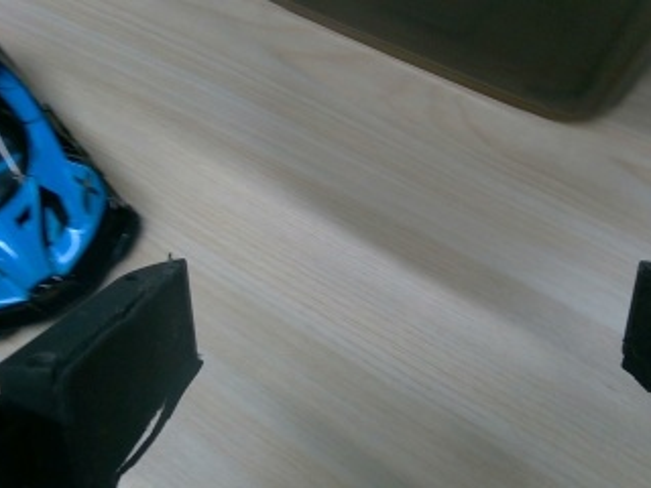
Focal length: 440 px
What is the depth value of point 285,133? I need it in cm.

18.6

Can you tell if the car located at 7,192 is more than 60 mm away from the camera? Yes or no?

Yes

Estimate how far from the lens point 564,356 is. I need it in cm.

13.1

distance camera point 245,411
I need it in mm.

134

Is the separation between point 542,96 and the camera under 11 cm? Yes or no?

No

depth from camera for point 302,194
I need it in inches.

6.7

